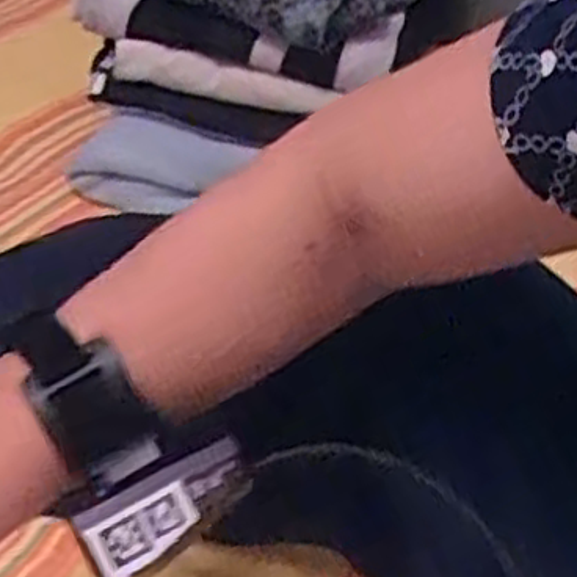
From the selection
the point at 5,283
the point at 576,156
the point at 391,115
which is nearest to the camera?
the point at 576,156

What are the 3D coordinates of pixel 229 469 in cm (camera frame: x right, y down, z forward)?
(-2.2, 6.9, 38.3)

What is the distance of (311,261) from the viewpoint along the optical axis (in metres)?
0.37

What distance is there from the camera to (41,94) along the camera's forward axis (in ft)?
2.86

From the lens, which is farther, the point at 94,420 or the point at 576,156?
the point at 94,420

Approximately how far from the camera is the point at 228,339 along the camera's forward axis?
14.83 inches

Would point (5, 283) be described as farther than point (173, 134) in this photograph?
No

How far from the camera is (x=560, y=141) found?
0.959ft

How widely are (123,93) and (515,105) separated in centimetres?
49.8

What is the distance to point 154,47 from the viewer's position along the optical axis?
2.364 feet

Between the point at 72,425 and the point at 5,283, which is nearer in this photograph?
the point at 72,425

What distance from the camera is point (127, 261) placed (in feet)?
1.30

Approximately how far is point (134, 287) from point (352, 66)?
378mm

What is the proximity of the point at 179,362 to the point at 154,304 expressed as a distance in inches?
0.92

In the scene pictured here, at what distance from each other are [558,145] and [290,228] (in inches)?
4.47

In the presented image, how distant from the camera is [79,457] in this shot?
1.225ft

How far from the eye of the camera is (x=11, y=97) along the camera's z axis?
0.86 m

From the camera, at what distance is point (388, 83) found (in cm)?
36.5

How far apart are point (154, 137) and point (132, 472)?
405 mm

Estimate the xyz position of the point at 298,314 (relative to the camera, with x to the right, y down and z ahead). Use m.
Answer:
(0.004, 0.010, 0.382)

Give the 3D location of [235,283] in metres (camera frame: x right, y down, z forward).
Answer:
(-0.019, -0.002, 0.374)

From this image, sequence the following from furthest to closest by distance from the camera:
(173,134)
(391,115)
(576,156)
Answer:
(173,134), (391,115), (576,156)

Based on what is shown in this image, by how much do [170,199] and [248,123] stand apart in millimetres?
82
